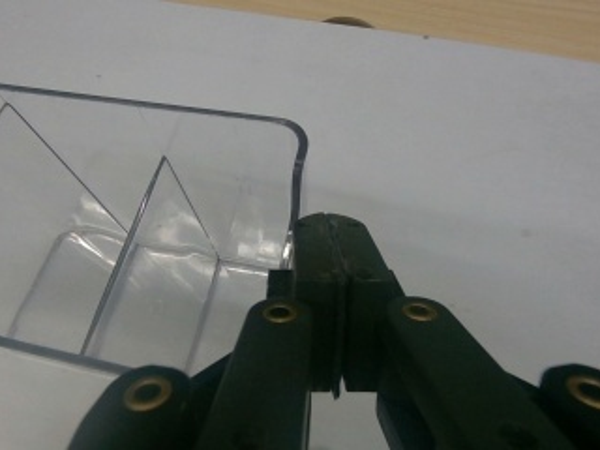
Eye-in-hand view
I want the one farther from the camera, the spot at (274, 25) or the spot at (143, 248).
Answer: spot at (274, 25)
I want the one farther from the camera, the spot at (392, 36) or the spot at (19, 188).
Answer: spot at (392, 36)
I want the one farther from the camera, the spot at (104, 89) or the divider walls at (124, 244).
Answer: spot at (104, 89)
